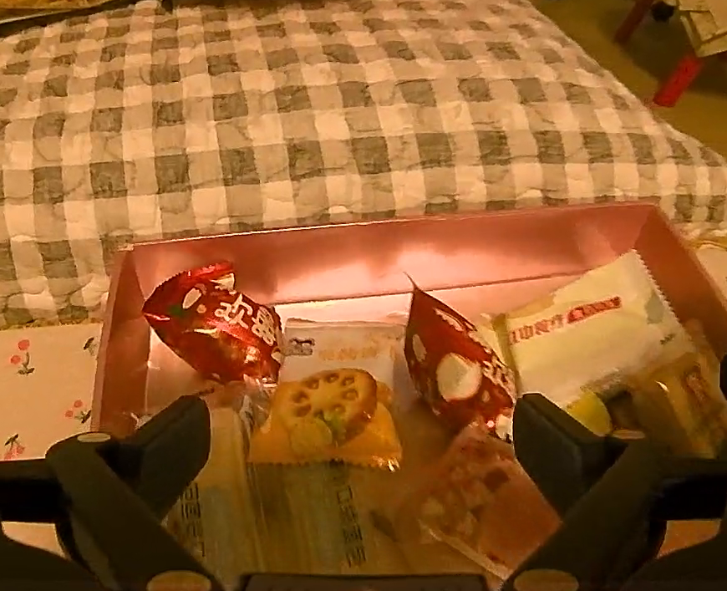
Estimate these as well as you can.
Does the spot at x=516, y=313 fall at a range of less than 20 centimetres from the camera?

No.

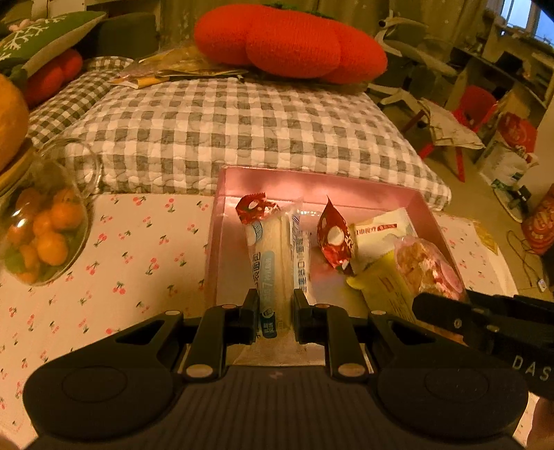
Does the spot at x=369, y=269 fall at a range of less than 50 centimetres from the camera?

Yes.

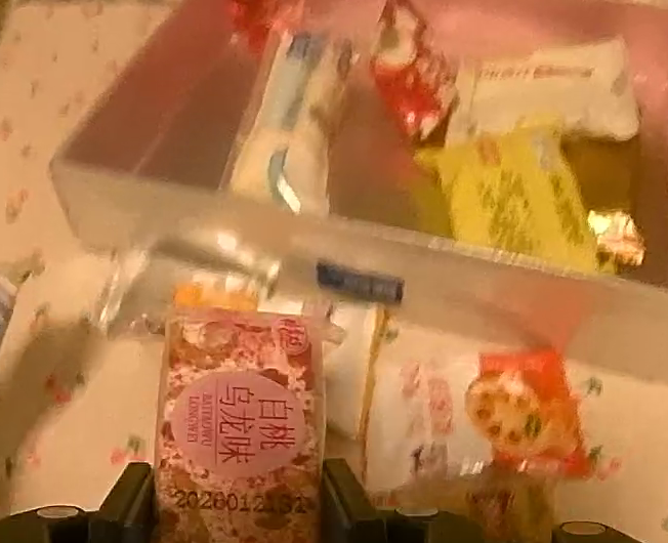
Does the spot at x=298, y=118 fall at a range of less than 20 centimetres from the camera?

No.

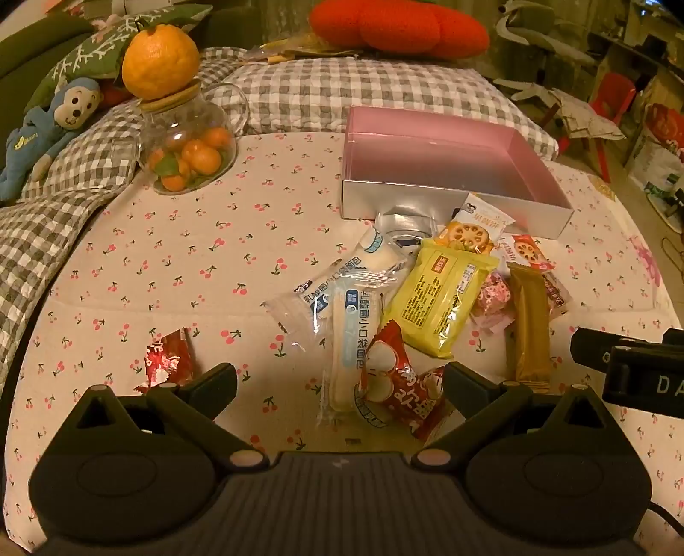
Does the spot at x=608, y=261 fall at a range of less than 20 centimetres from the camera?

No.

